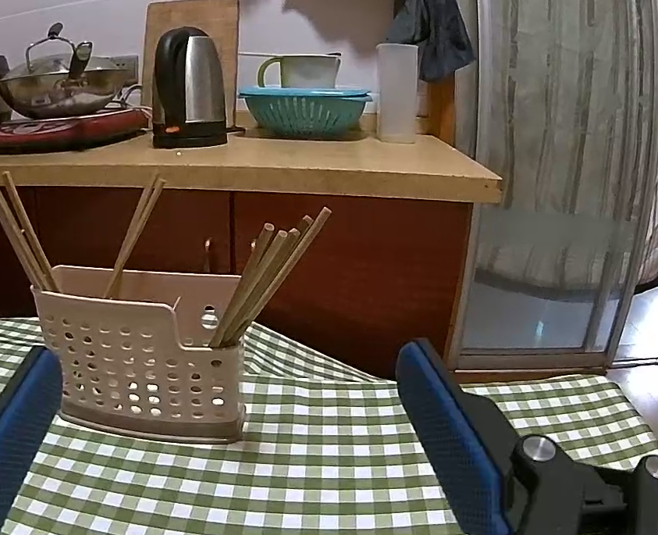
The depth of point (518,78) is 5 ft.
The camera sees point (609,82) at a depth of 5 ft.
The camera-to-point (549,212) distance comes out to 5 ft.
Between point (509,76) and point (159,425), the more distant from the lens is point (509,76).
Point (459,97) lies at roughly 4 ft from the camera.
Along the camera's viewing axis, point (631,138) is 4 ft out.
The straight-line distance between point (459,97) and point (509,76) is 1 ft.
